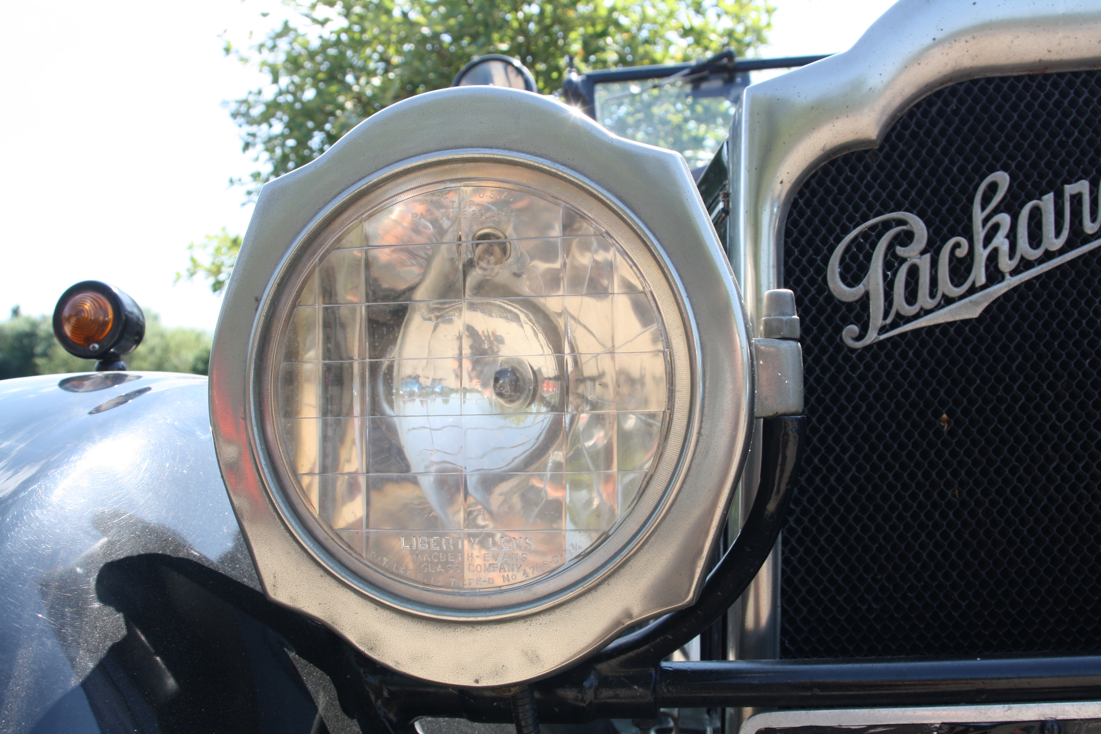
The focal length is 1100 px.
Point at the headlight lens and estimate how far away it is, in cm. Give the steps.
Location: (471, 382)
Edge pixels: (455, 590), (484, 171)
Apparent size = sqrt((484 - 455)**2 + (590 - 171)**2) = 420 px
True size ~ 22.8 cm
Distance from the camera = focal length * true size / apparent size = 1100 * 22.8 / 420 = 59.7 cm
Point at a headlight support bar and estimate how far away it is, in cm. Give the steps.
Location: (732, 561)
Edge pixels: (635, 669), (805, 416)
Apparent size = sqrt((805 - 635)**2 + (669 - 416)**2) = 305 px
True size ~ 17.3 cm
Distance from the camera = focal length * true size / apparent size = 1100 * 17.3 / 305 = 62.4 cm
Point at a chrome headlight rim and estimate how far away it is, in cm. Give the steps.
Location: (711, 390)
Edge pixels: (491, 685), (495, 90)
Apparent size = sqrt((495 - 491)**2 + (685 - 90)**2) = 595 px
True size ~ 31.4 cm
Distance from the camera = focal length * true size / apparent size = 1100 * 31.4 / 595 = 58.1 cm
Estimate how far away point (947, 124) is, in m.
0.714
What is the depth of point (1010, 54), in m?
0.707
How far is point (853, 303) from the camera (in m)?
0.708
